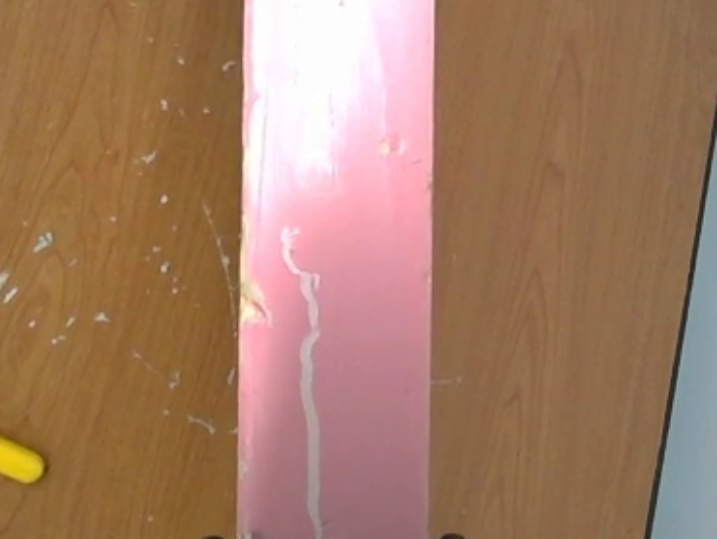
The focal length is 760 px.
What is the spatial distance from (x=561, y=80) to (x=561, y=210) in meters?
0.109

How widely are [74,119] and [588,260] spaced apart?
44.0cm

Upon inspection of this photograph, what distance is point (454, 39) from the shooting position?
1.928ft

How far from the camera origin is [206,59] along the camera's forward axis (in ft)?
1.554

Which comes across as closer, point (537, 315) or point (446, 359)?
point (446, 359)

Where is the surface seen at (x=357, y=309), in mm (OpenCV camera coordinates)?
(0, 4, 81)

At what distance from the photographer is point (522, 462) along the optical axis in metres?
0.618

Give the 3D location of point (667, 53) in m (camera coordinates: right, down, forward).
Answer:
(0.289, -0.202, 0.735)

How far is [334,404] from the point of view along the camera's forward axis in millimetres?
80

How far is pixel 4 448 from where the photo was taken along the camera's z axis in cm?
38.6

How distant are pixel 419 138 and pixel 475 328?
0.520 metres

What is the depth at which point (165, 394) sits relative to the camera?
1.484ft

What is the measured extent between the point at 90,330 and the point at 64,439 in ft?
0.208

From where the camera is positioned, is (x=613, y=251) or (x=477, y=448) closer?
(x=477, y=448)

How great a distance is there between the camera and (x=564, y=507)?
64.5 centimetres

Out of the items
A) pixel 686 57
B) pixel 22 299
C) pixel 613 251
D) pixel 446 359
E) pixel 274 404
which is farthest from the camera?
pixel 686 57

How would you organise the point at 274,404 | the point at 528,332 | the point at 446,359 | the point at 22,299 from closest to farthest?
the point at 274,404, the point at 22,299, the point at 446,359, the point at 528,332

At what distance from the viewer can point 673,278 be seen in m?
0.735

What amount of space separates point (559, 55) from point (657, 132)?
5.58 inches

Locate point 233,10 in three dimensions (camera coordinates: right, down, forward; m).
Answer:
(-0.080, -0.164, 0.485)

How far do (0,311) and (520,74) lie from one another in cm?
43.3

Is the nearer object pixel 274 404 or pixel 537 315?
pixel 274 404

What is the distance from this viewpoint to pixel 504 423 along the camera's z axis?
23.91 inches
